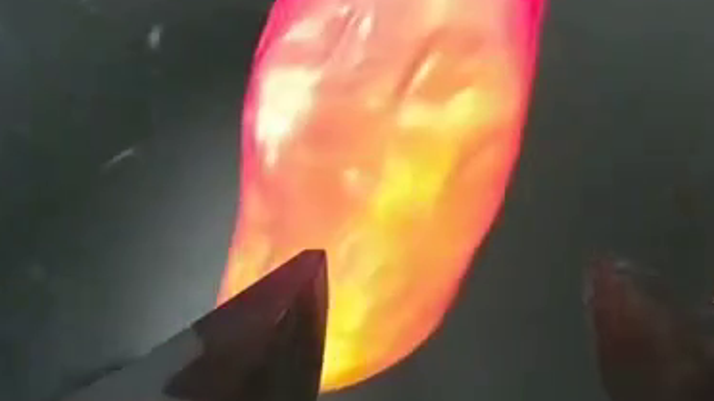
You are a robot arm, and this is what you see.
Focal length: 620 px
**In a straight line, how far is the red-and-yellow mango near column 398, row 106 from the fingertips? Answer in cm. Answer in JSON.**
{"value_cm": 3.4}

